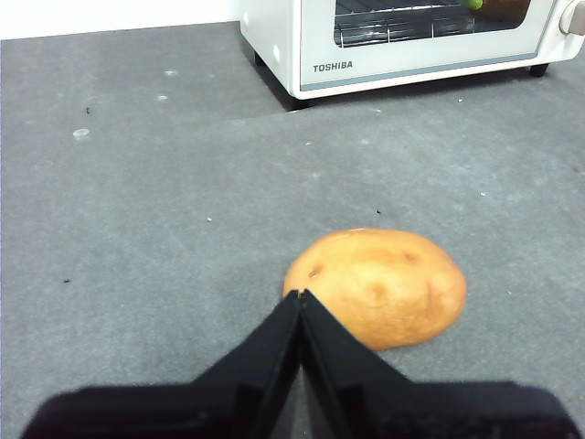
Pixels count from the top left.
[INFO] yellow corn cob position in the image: Not in this picture
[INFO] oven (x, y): <402, 37>
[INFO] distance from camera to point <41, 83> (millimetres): 489
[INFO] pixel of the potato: <377, 286>
